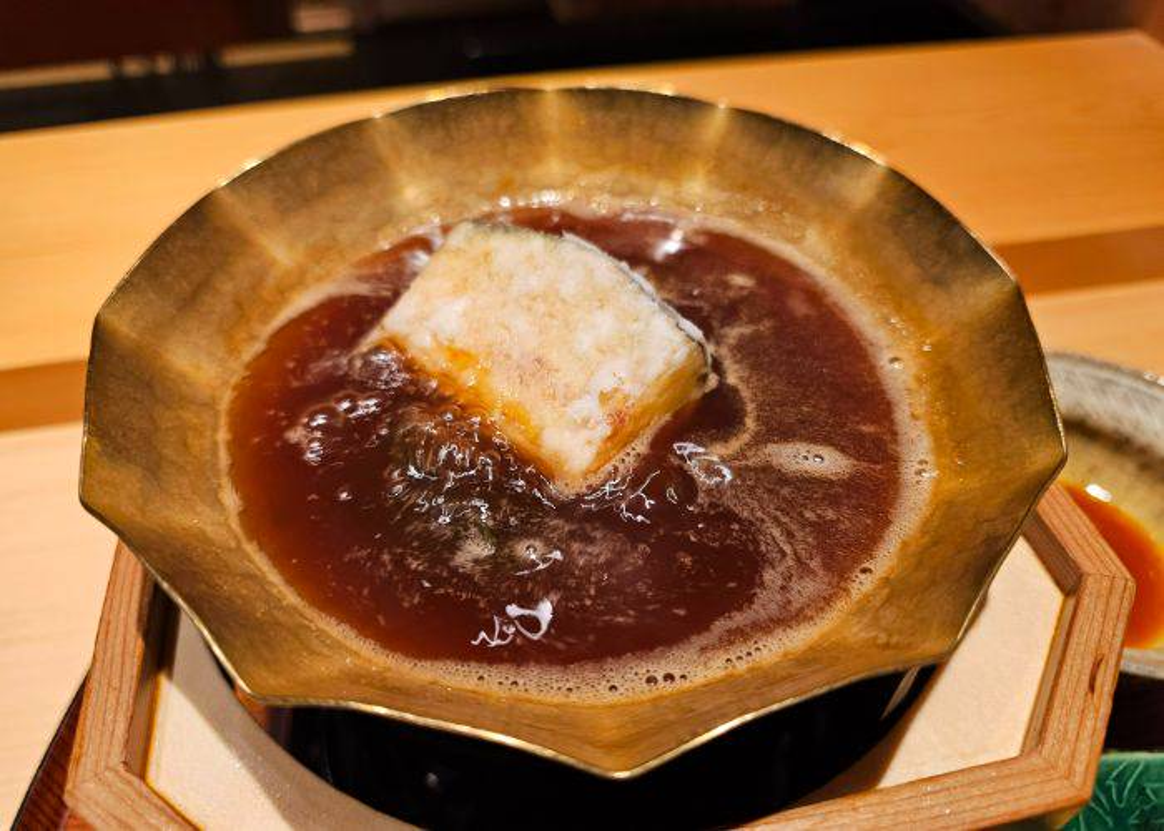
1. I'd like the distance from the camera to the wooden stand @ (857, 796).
About 8.4 in
